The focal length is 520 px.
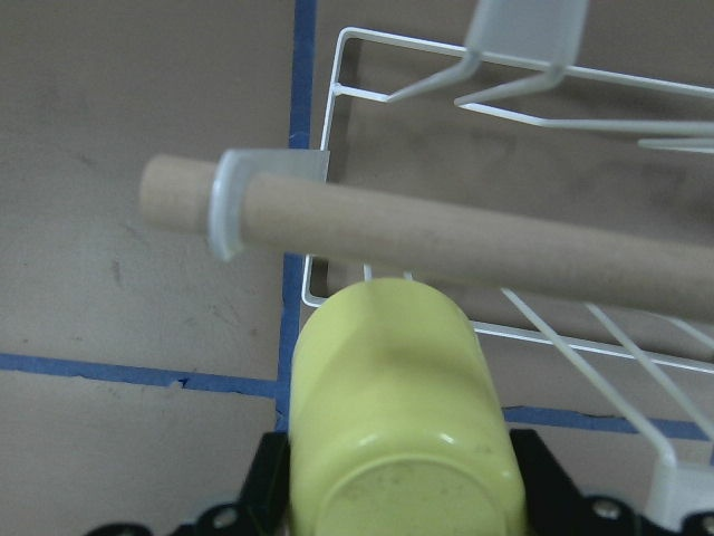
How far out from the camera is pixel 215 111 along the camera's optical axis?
0.836 feet

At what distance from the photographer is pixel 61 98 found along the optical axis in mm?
257

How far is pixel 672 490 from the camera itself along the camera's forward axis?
11.4 centimetres

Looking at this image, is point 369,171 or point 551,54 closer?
point 551,54

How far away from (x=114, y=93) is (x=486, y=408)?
0.759 feet

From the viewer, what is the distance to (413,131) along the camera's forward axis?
0.25 metres

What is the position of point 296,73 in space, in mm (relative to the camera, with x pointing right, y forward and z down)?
(-30, 249, -93)

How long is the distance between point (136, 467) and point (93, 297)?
0.10 meters

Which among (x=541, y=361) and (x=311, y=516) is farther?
(x=541, y=361)

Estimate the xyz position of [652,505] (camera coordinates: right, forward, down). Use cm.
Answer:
(6.7, 11.8, 5.4)

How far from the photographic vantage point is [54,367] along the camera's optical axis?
28.8cm

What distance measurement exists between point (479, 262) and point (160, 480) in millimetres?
280

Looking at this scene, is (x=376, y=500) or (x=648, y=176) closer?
(x=376, y=500)

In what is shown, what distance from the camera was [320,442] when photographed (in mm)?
124

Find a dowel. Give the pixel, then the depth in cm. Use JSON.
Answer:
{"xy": [446, 241], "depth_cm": 8.7}

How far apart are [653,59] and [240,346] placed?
0.25 m

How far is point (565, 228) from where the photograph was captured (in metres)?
0.09

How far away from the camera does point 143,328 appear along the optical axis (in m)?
0.28
